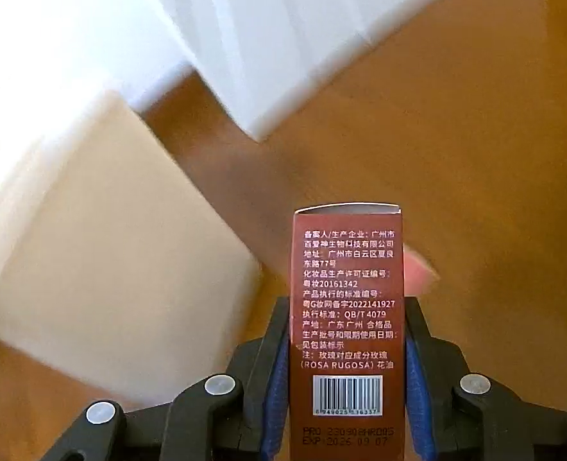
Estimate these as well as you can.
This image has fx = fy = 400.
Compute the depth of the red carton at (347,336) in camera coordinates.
0.100 m
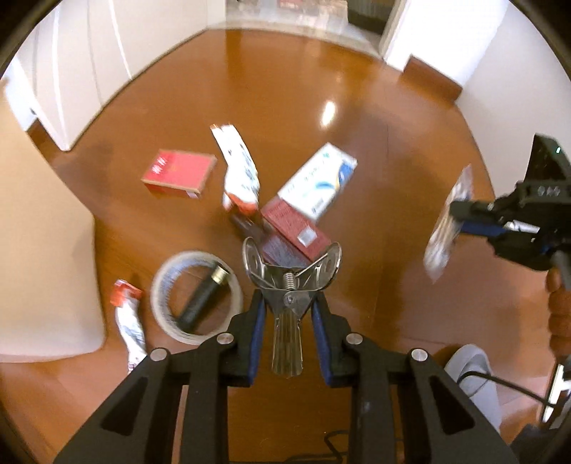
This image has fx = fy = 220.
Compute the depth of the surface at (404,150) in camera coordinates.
0.343 m
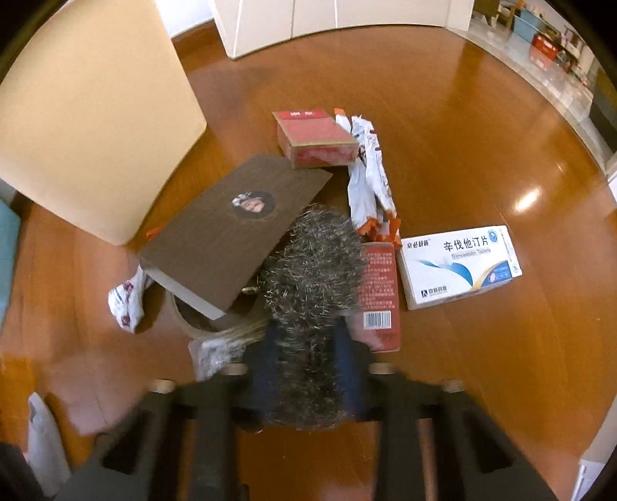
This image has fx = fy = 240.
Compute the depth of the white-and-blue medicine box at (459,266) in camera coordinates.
0.180 m
